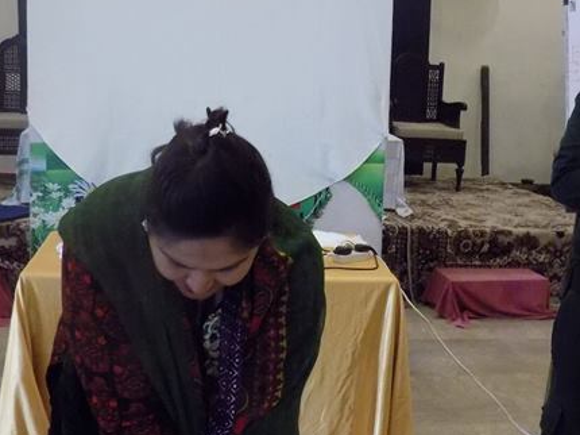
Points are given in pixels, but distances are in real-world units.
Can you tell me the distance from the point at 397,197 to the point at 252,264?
134 inches

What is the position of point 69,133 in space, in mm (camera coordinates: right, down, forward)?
(-687, -262, 2567)

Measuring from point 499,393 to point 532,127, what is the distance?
11.9 feet

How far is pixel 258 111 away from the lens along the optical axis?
2648mm

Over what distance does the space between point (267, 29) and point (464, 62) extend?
3.72 m

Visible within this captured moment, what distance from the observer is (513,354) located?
343cm

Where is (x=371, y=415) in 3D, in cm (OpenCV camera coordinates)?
(22, 53, 217)

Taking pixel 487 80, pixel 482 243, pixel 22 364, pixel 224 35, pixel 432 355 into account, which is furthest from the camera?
pixel 487 80

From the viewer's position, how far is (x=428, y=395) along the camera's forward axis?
117 inches

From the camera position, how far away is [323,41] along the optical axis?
266cm

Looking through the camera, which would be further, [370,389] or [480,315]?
[480,315]

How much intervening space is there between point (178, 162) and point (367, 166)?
1897 mm

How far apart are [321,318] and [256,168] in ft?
0.89

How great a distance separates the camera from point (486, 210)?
15.2ft

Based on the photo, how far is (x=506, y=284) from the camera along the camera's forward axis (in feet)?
12.8

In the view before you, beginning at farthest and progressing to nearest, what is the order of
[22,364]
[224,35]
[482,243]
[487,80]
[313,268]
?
[487,80] → [482,243] → [224,35] → [22,364] → [313,268]

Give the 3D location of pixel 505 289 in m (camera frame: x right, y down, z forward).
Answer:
(1.05, 0.35, 3.92)

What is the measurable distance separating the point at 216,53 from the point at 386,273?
0.96m

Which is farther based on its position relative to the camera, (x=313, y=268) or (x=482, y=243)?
(x=482, y=243)

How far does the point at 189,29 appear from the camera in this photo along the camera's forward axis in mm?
2615

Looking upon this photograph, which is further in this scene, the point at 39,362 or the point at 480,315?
the point at 480,315

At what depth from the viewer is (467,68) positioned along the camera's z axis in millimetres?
6062

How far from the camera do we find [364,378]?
214 cm
